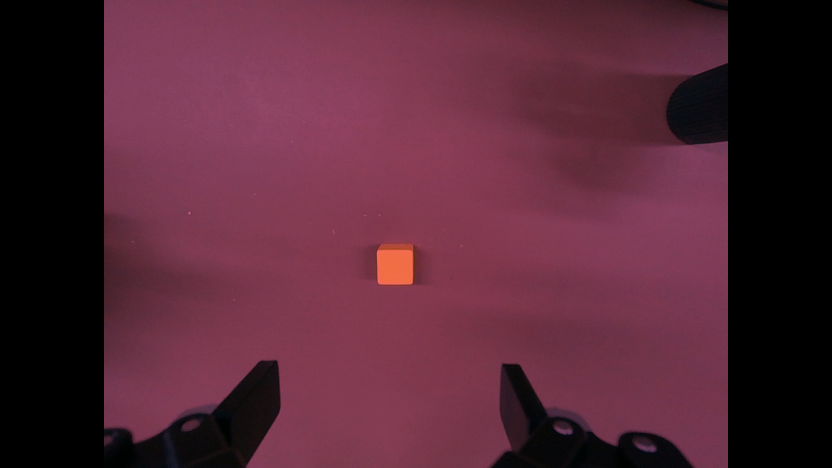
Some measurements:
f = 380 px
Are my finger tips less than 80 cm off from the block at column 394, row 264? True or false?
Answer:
true
